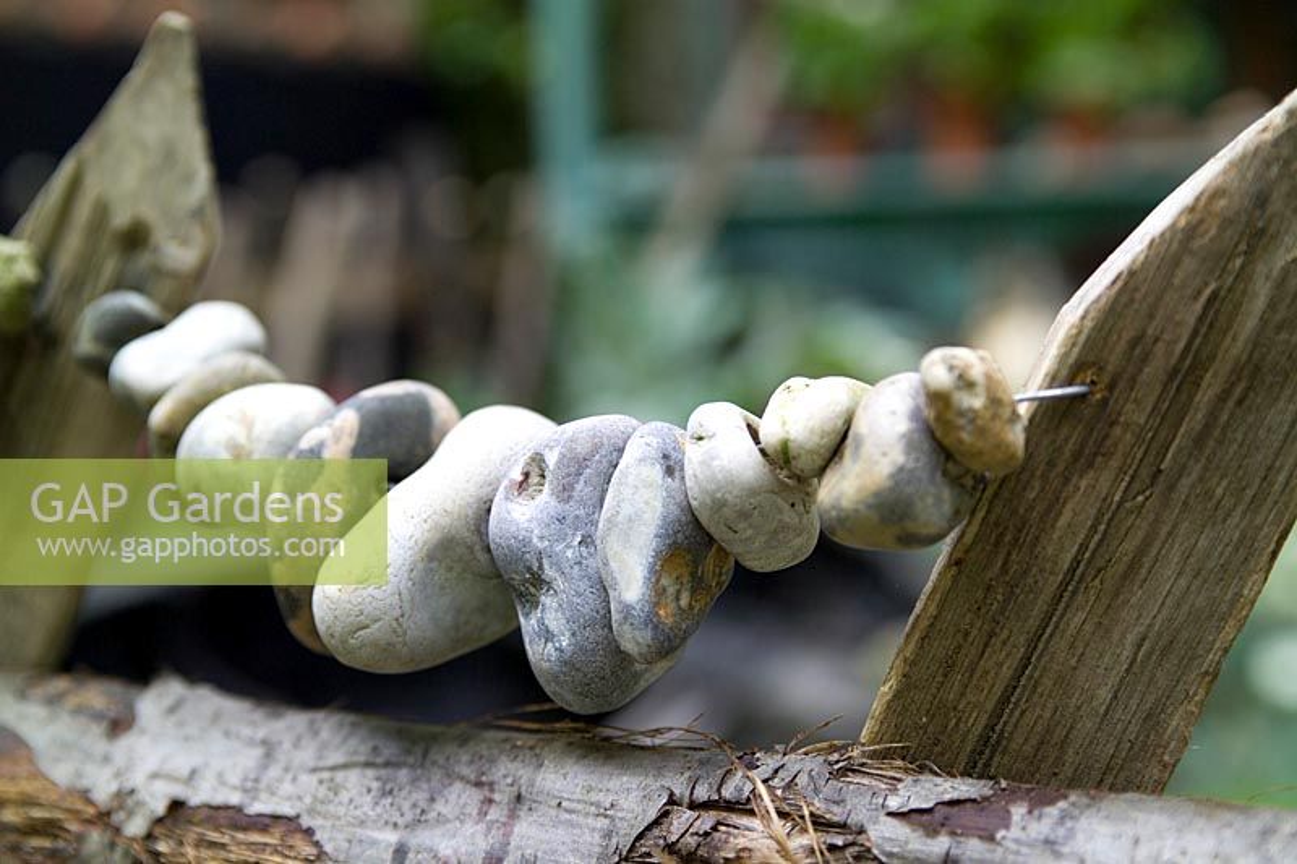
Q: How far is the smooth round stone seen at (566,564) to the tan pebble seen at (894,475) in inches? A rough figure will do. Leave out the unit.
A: 3
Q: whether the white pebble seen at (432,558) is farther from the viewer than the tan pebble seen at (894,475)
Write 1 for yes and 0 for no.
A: 1
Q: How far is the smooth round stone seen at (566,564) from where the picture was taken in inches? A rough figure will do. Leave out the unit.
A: 18
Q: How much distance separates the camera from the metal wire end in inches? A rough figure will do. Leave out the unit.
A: 16
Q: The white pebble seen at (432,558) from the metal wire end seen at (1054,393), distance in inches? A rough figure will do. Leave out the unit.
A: 6
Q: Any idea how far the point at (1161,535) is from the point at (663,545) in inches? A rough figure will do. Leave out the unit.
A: 4
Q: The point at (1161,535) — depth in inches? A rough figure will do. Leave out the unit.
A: 17
